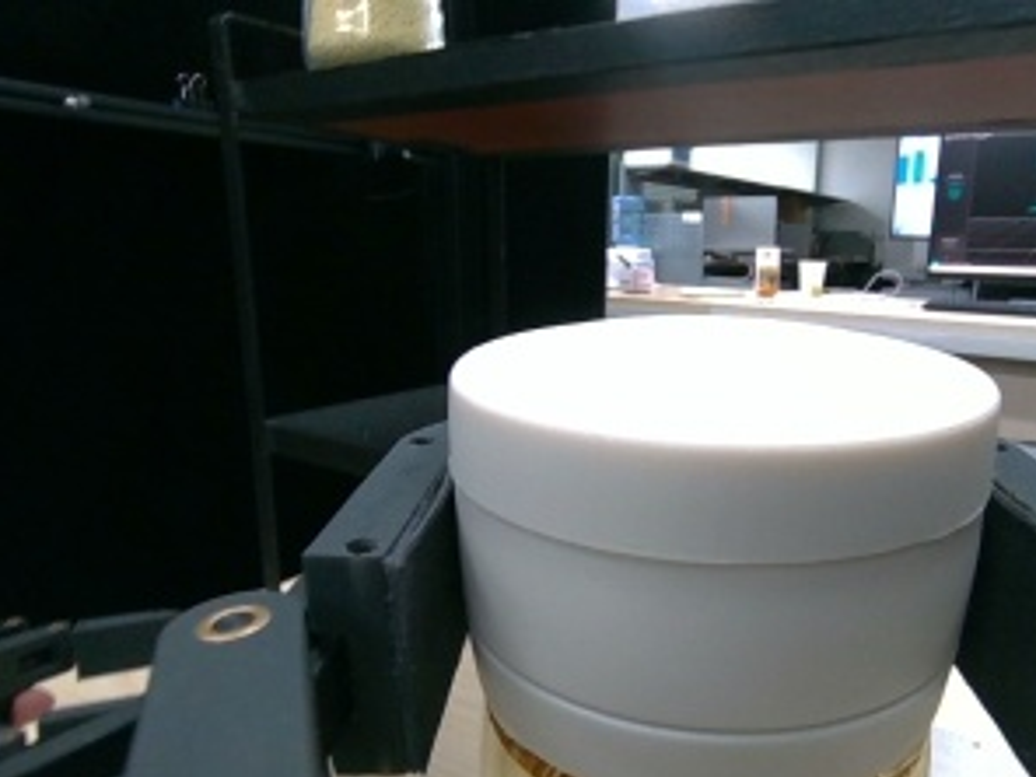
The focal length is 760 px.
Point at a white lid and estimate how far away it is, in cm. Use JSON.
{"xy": [722, 526], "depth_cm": 6.4}
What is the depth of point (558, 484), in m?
0.068
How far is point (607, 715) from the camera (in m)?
0.072
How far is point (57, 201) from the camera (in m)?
1.016
